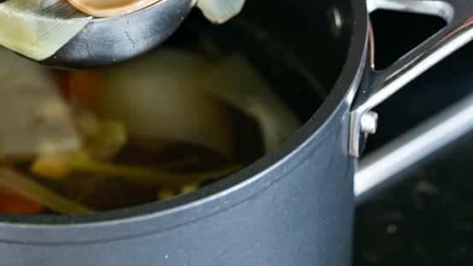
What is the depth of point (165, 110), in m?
0.70
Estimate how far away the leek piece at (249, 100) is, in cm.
71.4
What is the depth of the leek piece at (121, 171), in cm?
67.4
